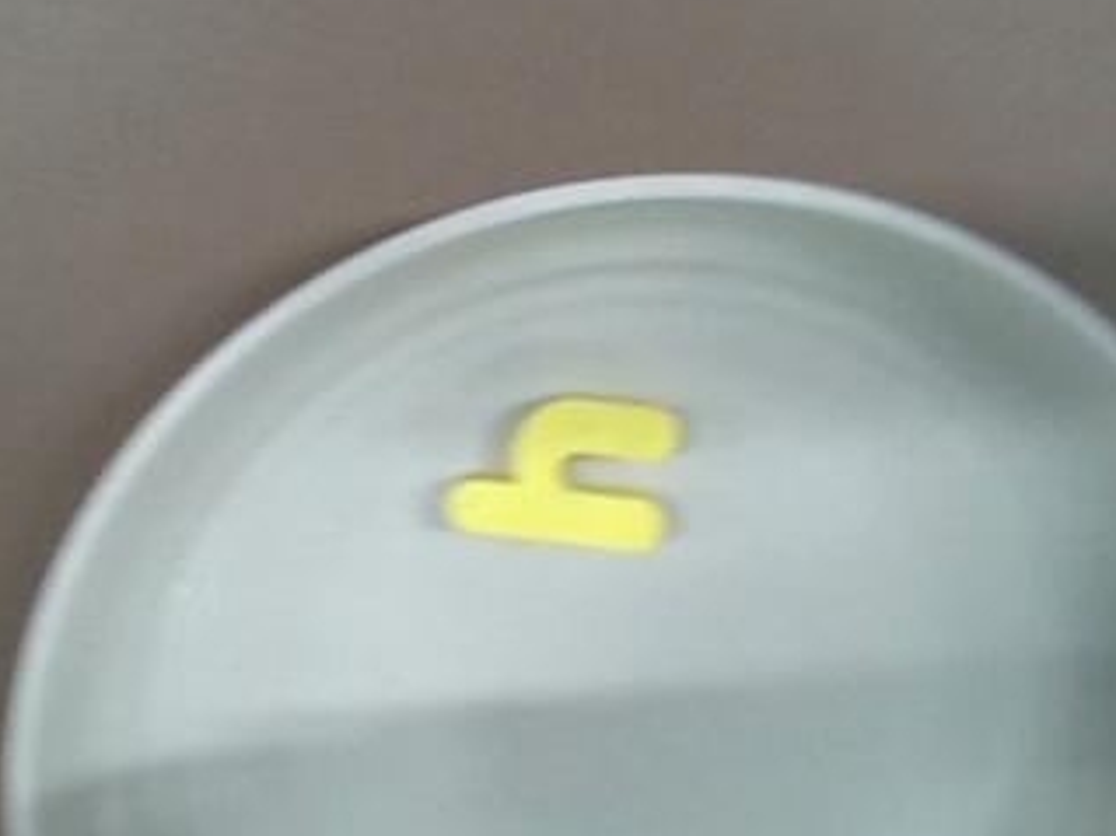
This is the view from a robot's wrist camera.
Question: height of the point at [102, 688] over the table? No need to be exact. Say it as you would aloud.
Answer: Two centimetres

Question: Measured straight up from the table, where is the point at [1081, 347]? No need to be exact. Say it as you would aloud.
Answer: Two centimetres

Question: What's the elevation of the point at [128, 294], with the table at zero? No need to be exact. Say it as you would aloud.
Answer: Zero centimetres

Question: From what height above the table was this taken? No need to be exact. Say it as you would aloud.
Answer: Twenty-one centimetres

